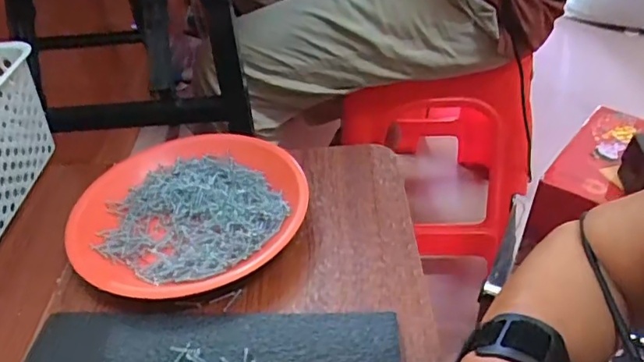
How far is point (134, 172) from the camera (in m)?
0.43
